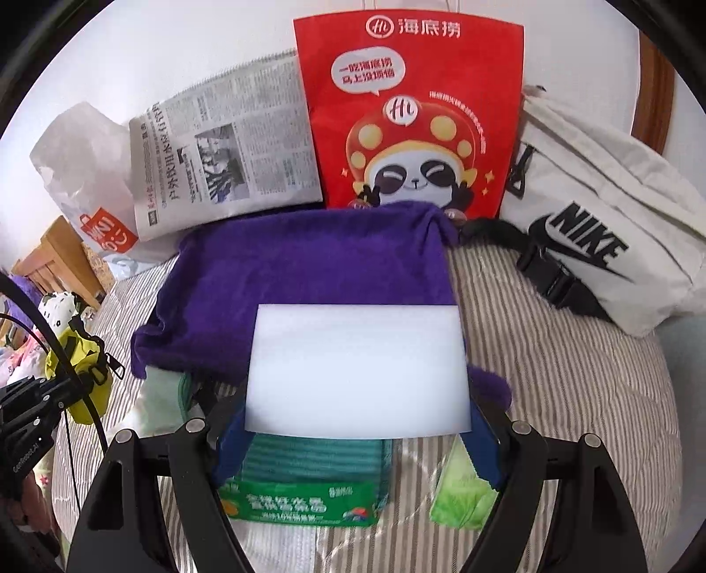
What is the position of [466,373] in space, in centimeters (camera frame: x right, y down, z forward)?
(4.0, 2.7, 9.2)

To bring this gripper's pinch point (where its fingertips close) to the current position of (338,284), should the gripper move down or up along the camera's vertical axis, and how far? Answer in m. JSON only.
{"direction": "up", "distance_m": 0.053}

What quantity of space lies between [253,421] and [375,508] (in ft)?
0.44

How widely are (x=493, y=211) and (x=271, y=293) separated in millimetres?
290

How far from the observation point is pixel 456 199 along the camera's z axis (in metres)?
0.30

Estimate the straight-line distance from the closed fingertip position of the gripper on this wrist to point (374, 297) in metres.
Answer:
0.15

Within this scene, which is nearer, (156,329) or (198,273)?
(156,329)

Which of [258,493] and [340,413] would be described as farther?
[258,493]

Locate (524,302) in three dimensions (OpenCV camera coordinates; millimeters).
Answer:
(181, 3, 257)

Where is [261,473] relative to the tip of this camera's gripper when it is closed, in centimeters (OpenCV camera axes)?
(-7.2, 9.1, 3.1)

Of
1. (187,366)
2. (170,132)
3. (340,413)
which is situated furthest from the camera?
(170,132)

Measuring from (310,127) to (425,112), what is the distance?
0.13 m

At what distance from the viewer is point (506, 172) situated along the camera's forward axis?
0.846ft

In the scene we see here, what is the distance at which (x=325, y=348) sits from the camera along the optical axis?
0.10 m

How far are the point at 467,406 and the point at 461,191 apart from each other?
277 mm

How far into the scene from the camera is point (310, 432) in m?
0.09

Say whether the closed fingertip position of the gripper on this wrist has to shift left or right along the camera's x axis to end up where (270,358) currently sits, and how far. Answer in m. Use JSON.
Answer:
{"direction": "left", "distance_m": 0.035}

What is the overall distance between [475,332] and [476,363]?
3.4 centimetres

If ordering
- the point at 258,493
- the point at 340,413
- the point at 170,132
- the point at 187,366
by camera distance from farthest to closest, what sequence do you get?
1. the point at 170,132
2. the point at 187,366
3. the point at 258,493
4. the point at 340,413

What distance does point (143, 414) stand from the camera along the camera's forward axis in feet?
0.64

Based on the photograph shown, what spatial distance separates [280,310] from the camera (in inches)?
4.18

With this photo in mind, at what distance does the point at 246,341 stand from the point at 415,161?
0.26 metres

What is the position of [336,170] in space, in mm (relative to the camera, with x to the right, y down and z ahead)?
(-26, -153, 295)

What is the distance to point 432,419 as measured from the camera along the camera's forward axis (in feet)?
0.29

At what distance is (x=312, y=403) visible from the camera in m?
0.09

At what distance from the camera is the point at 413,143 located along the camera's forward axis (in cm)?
25.4

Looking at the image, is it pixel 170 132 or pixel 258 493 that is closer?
pixel 258 493
